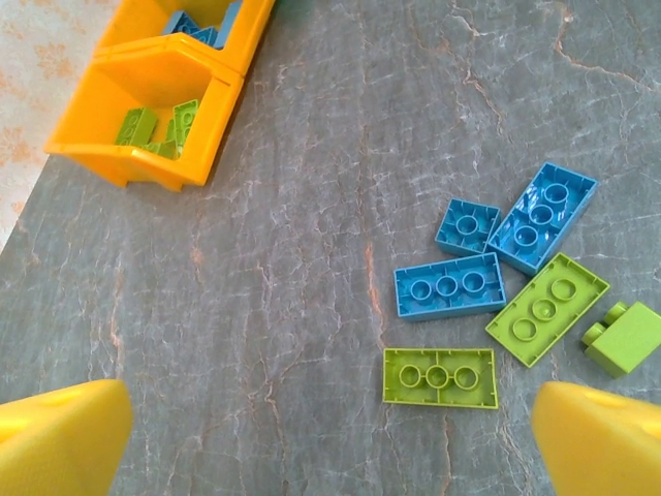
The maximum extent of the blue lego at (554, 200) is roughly 6.7 cm.
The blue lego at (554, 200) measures 3.4 cm across.
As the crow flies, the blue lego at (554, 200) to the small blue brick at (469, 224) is 5.0 cm.
